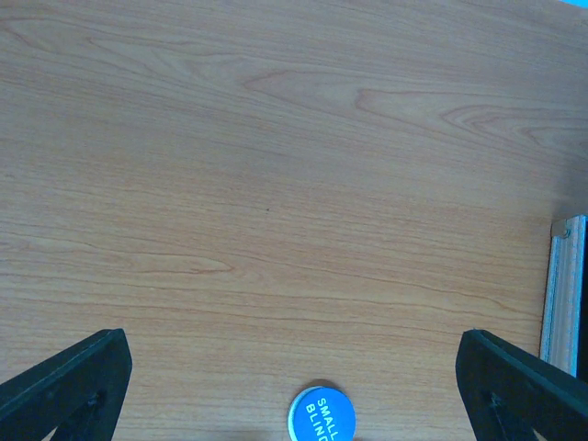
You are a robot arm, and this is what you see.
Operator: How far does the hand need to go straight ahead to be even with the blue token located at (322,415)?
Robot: It's 0.106 meters.
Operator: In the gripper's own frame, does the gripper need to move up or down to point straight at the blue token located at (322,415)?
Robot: You'd move down.
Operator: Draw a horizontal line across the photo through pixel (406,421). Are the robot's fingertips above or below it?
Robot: The robot's fingertips appear above pixel (406,421) in the photo.
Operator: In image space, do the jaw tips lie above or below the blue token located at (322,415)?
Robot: The jaw tips appear above the blue token located at (322,415) in the 2D image.
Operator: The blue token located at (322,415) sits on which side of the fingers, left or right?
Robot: Easy: right.
